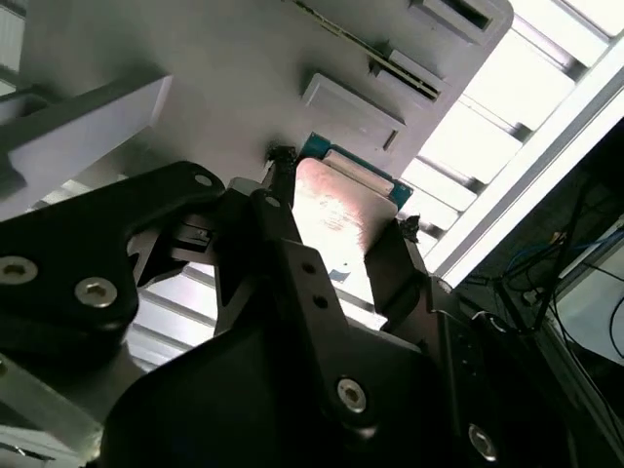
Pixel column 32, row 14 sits 0.199 m from the camera.
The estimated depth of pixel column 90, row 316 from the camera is 0.060 m.
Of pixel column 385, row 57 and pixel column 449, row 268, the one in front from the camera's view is pixel column 385, row 57.
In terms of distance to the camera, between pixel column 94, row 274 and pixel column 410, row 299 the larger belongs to pixel column 410, row 299.
